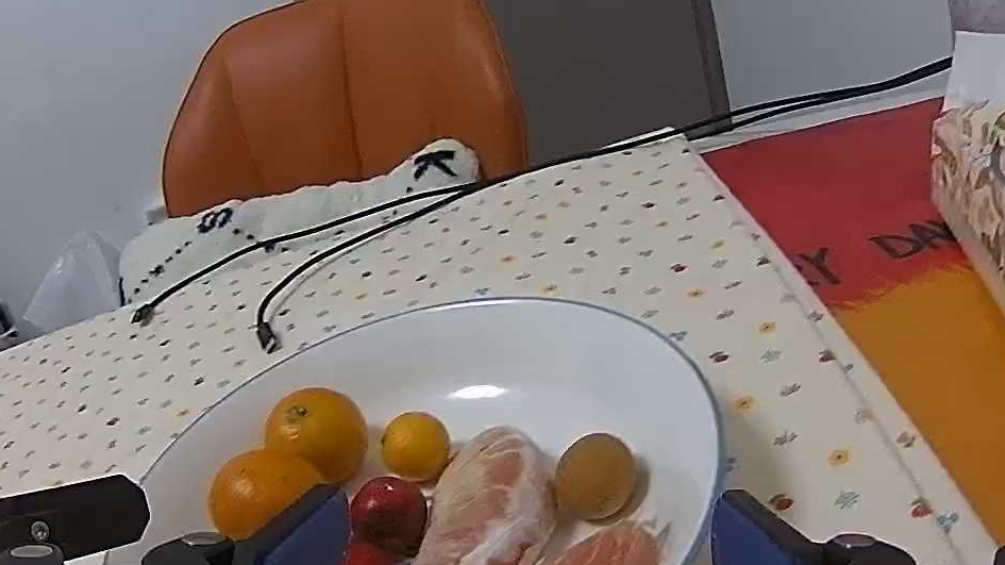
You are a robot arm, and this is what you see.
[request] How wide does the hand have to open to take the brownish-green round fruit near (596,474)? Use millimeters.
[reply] About 25 millimeters.
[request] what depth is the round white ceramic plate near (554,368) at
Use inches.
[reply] About 11.8 inches.
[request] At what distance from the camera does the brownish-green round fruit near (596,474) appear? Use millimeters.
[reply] About 239 millimeters.
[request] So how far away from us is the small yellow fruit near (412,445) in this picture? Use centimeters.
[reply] About 27.7 centimeters.
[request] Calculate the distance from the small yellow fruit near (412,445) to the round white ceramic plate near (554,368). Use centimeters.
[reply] About 6.1 centimeters.
